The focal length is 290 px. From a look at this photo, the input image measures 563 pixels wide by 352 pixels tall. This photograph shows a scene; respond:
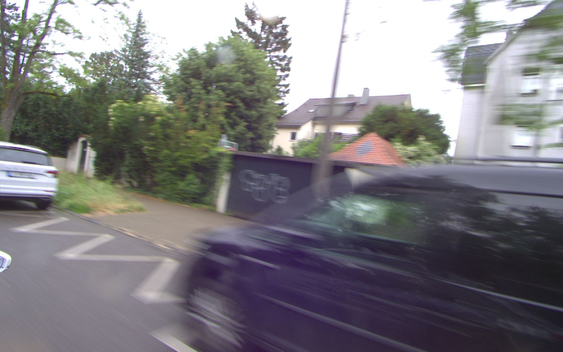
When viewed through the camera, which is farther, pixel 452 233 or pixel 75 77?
pixel 75 77

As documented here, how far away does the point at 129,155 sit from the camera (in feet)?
44.9

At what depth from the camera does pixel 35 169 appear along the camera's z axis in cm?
708

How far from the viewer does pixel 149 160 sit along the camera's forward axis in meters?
12.7

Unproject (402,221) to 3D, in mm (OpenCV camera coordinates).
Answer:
(770, 230, 1866)

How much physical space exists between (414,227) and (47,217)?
8200mm

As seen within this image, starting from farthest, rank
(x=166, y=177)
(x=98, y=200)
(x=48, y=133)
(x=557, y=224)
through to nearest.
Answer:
(x=48, y=133), (x=166, y=177), (x=98, y=200), (x=557, y=224)

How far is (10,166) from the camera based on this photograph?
622 centimetres

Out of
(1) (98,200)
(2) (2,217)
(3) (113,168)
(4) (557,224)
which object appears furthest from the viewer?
(3) (113,168)

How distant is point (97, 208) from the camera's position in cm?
833

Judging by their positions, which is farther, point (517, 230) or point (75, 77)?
point (75, 77)

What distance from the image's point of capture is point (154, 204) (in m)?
10.9

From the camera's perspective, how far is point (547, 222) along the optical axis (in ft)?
4.89

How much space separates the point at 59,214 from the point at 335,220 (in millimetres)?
7885

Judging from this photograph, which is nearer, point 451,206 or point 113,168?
point 451,206

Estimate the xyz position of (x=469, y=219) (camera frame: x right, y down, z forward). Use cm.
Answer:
(108, 20, 168)

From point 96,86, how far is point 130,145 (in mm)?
9073

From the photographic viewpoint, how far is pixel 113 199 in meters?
9.11

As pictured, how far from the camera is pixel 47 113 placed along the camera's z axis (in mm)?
17265

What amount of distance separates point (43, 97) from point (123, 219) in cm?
1479

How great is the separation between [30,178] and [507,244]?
9.07m

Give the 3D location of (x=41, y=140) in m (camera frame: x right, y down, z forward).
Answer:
(-15.37, -2.64, 18.46)

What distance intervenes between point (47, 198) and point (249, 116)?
575 inches
